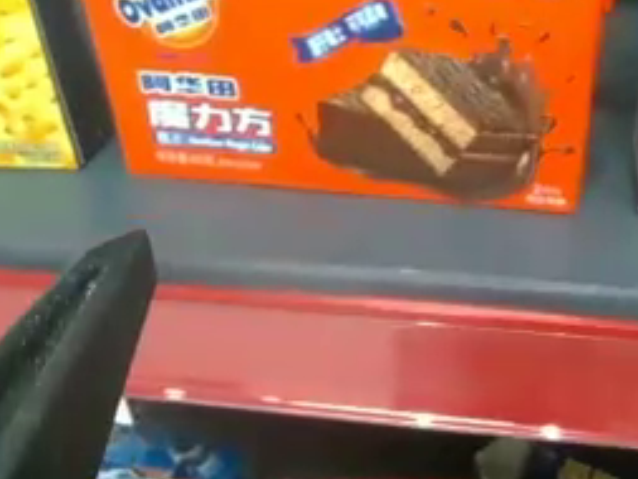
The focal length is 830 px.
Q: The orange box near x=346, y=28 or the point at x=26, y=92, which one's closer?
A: the orange box near x=346, y=28
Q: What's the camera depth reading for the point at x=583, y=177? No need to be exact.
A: approx. 31 cm
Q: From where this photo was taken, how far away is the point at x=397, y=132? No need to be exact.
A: approx. 29 cm
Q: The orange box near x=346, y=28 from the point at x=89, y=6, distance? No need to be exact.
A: approx. 9 cm
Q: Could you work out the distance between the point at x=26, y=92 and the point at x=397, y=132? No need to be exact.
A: approx. 14 cm
